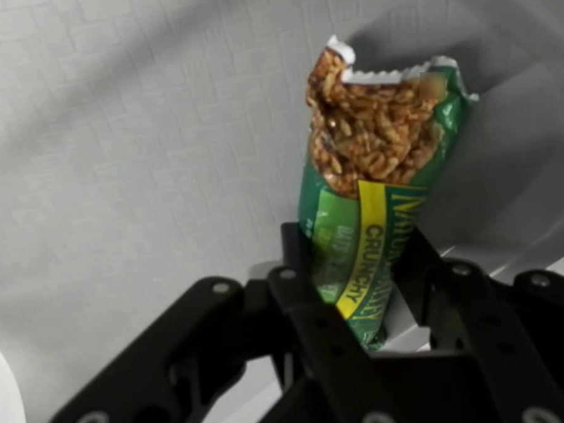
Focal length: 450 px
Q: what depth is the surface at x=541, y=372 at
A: Its depth is about 8.2 centimeters.
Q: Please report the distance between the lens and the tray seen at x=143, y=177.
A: Somewhere near 17.3 centimeters.
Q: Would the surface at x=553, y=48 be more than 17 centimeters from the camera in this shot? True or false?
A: false
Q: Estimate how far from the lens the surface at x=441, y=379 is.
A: 8.9 centimeters, roughly.
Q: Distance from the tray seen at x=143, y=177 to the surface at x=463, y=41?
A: Around 11.9 centimeters, point to point.
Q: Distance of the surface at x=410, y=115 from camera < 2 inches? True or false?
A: false
